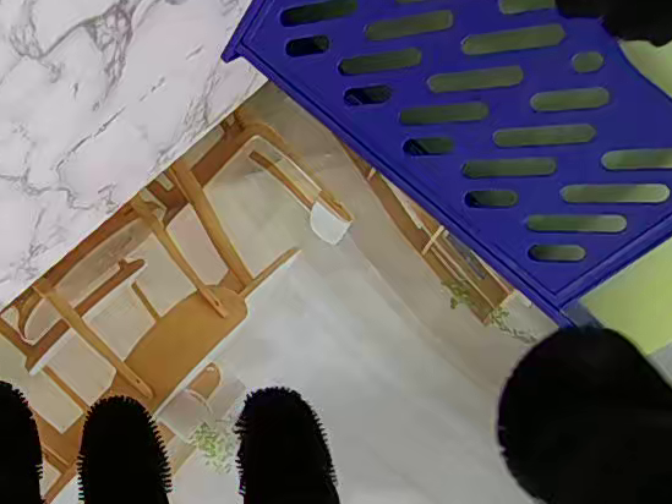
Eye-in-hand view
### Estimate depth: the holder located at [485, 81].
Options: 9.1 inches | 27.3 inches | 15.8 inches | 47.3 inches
15.8 inches

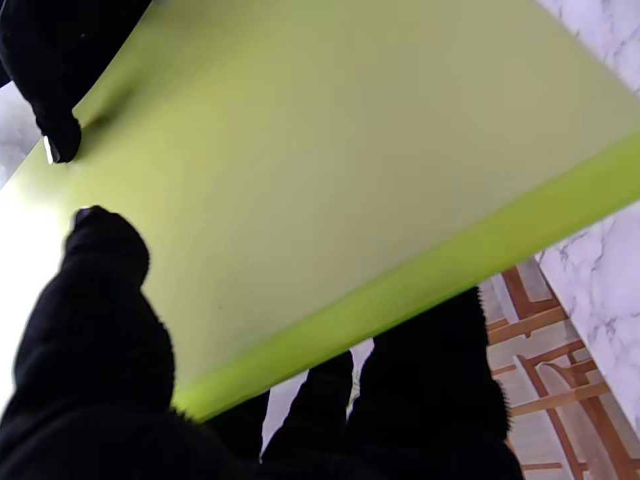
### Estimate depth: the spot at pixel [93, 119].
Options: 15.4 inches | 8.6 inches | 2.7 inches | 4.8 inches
8.6 inches

